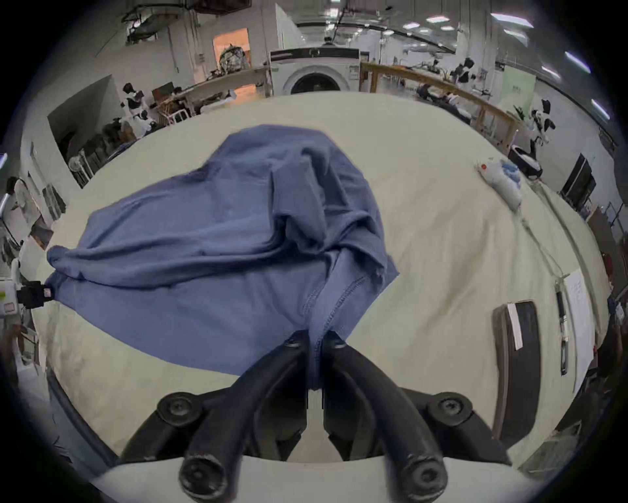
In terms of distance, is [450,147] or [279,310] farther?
[450,147]

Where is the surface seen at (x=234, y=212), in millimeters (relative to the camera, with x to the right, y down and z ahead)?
(-110, -54, 238)

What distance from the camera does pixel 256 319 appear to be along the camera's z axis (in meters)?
0.179

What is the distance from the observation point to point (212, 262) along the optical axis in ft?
0.658

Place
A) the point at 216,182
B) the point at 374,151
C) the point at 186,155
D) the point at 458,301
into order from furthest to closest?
1. the point at 186,155
2. the point at 374,151
3. the point at 216,182
4. the point at 458,301

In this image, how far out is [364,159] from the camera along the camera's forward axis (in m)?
0.256

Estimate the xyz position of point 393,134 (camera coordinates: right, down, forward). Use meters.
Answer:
(0.171, -0.250, 0.323)

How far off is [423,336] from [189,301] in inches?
9.75

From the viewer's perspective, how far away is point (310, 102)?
49.8cm

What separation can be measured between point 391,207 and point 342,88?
50.72 inches

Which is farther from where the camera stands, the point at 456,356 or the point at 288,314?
the point at 288,314

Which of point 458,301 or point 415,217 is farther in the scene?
point 415,217

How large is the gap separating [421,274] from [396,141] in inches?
11.36

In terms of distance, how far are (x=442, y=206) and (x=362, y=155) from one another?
0.475ft

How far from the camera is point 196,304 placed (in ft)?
0.612

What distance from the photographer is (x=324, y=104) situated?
47.4 centimetres

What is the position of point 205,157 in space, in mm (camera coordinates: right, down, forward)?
(-217, -188, 300)

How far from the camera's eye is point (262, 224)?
0.225 m

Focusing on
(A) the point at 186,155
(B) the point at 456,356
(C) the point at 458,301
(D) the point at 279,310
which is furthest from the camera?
(A) the point at 186,155

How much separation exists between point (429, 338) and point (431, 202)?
166mm

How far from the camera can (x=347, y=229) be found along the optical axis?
174 millimetres

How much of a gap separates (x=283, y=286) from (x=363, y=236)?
0.097 meters

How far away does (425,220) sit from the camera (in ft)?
0.609
